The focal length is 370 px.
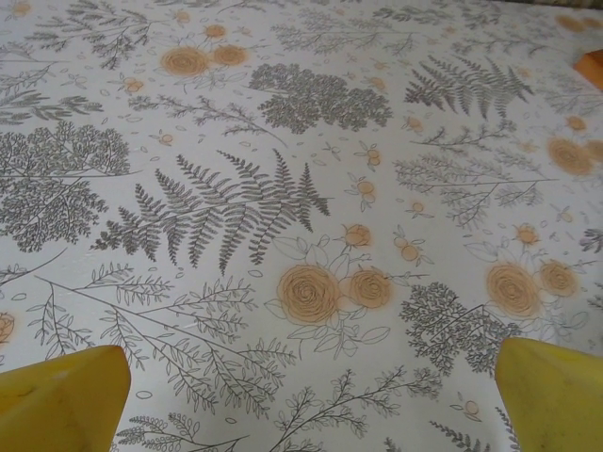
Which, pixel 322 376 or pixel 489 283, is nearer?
pixel 322 376

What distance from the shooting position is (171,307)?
217 millimetres

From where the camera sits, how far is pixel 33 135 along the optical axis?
263 millimetres

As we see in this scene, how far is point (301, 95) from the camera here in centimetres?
32.9

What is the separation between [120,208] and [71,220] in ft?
0.098

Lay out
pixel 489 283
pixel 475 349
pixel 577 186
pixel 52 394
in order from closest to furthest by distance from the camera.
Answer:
pixel 52 394
pixel 475 349
pixel 489 283
pixel 577 186

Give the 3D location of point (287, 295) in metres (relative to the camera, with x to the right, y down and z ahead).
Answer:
(-0.011, 0.043, 0.232)

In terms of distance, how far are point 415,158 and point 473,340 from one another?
15.2 centimetres

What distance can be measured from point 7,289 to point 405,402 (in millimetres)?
237

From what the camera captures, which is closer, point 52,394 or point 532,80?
point 52,394

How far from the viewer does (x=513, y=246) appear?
0.917ft

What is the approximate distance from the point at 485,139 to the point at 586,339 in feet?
0.600

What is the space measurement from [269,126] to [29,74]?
0.197 meters

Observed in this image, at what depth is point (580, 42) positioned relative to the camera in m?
0.462

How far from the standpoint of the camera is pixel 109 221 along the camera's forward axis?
0.238 m

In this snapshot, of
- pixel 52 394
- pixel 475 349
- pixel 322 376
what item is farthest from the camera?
pixel 475 349

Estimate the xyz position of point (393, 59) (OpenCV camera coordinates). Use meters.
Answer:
(0.092, -0.174, 0.380)

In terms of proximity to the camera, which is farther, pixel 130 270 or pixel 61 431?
pixel 130 270

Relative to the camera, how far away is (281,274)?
238 millimetres

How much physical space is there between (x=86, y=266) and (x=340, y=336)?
16.0 centimetres

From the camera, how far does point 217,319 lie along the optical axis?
0.217 metres

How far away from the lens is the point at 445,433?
0.205 metres

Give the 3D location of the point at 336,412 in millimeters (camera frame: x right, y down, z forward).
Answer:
(18, 103, 202)
